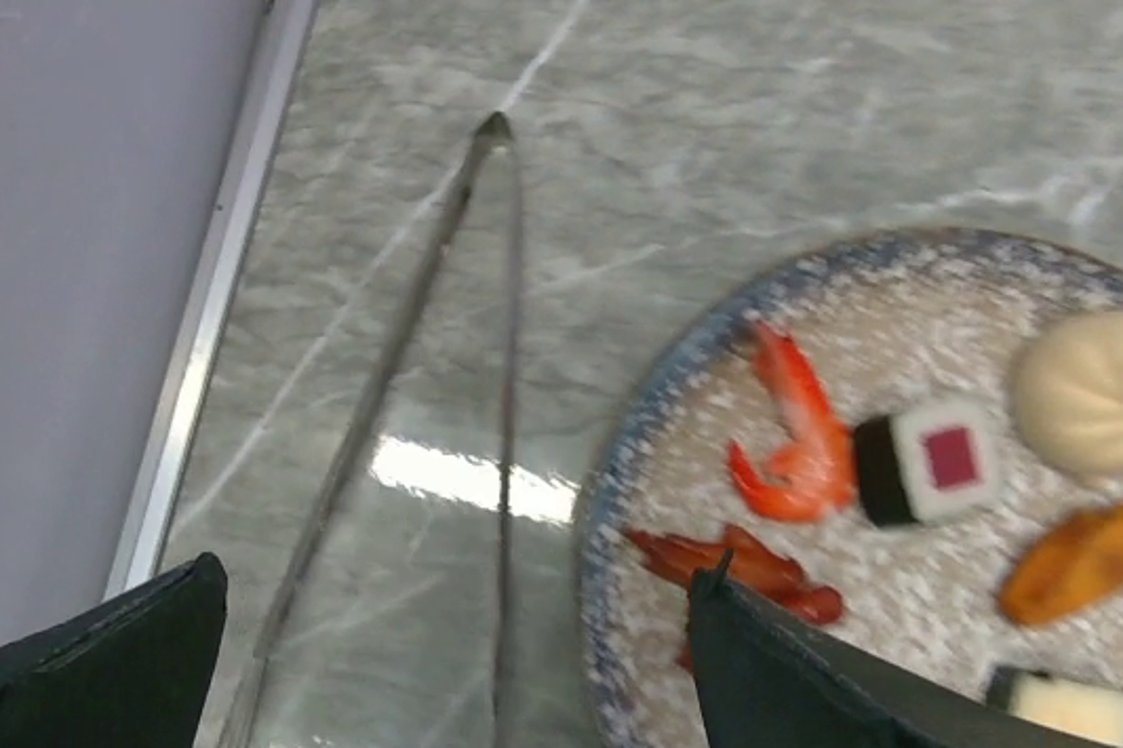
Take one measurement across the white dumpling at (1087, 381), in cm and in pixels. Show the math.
Real size: about 5.9 cm
Edge pixels: (1087, 315), (1087, 479)
Size in the image = 479 - 315 = 164 px
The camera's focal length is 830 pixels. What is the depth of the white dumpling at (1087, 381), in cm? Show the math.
Depth = focal length * real size / size in the image = 830 * 5.9 / 164 = 29.9 cm
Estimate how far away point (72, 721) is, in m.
0.096
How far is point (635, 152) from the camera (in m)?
0.330
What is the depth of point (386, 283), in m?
0.327
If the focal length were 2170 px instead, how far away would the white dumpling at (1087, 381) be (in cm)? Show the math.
Depth = focal length * real size / size in the image = 2170 * 5.9 / 164 = 78.1 cm
